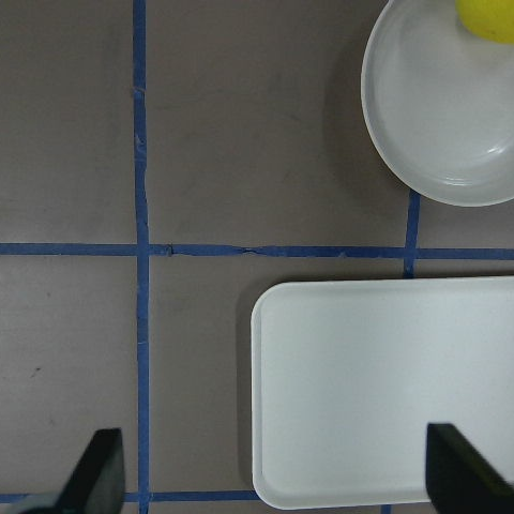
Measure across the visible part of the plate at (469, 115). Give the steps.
Real size ≈ 14.3 cm
Opposite edges: (467, 32), (467, 205)
Apparent size = 205 − 32 = 173 px
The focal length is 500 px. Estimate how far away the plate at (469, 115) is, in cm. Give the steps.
Depth = focal length × real size ÷ apparent size = 500 × 14.3 ÷ 173 = 41.3 cm
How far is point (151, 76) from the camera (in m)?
0.408
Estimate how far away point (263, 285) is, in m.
0.445
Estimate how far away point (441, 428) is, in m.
0.138
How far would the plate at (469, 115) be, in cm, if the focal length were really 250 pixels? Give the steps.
Depth = focal length × real size ÷ apparent size = 250 × 14.3 ÷ 173 = 20.7 cm
